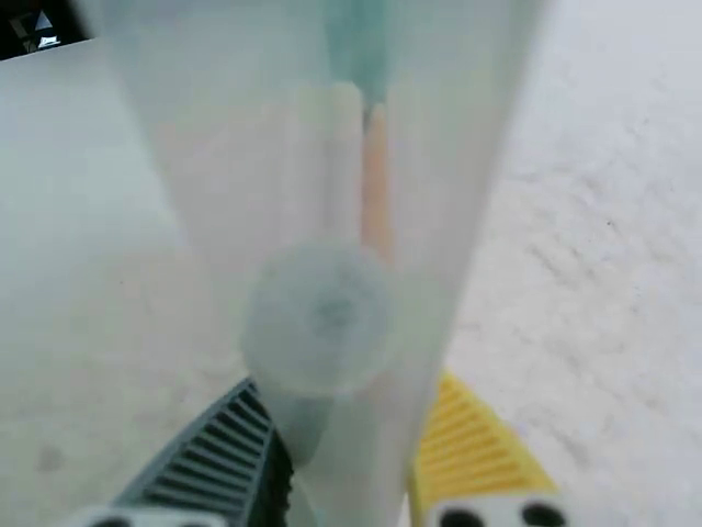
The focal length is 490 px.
Estimate depth: the orange stick at (375, 187). In millimeters, please. No need to be exact. -> ~193 millimetres
Going by depth from the camera, is the translucent pouch at (318, 166) the nearer one relative to pixel (523, 107)? Answer yes or no. -> yes
If I'm looking through this camera, how far away is pixel (321, 219) in millimeters? No need to be exact. -> ~191 millimetres
Is pixel (90, 342) nearer the camera than pixel (97, 97), or is it the reverse? -> pixel (90, 342)
Can you estimate how far the orange stick at (375, 187) is from pixel (523, 107) in millimeters? No need to be exact. -> ~124 millimetres
checking depth order, pixel (516, 97) or pixel (219, 186) nearer the camera? -> pixel (219, 186)
